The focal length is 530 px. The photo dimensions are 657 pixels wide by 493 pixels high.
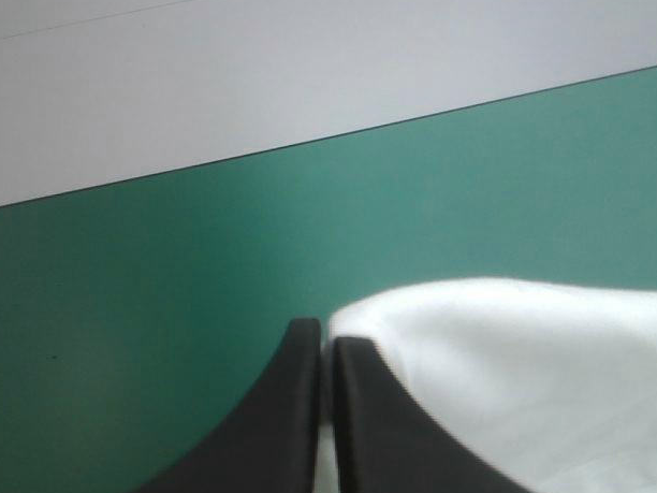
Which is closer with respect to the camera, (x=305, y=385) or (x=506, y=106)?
(x=305, y=385)

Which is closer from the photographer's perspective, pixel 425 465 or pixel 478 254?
pixel 425 465

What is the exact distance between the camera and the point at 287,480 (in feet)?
0.207

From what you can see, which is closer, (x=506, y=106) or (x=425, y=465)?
(x=425, y=465)

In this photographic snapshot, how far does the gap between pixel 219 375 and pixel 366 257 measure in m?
0.106

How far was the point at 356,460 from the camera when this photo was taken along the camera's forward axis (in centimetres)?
6.9

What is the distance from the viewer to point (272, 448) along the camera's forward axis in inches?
2.79

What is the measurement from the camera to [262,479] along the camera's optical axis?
63 millimetres

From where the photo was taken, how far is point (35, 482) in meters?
0.264

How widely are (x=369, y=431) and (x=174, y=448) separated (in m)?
0.218

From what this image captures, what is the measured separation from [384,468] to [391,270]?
0.806ft

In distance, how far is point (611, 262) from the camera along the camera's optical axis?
29.6cm

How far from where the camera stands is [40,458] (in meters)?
0.270

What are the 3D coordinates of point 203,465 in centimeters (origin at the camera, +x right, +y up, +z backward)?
(-1.5, -2.7, -6.7)

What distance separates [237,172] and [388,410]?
0.956ft

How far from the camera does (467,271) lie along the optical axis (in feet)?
0.989

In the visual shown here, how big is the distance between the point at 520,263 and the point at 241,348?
16.1cm

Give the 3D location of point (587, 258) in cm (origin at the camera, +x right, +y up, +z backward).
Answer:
(14.4, -0.6, -29.9)

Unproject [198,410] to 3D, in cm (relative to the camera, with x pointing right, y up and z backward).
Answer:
(-6.5, -8.2, -27.2)

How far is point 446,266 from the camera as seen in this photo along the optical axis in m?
0.304
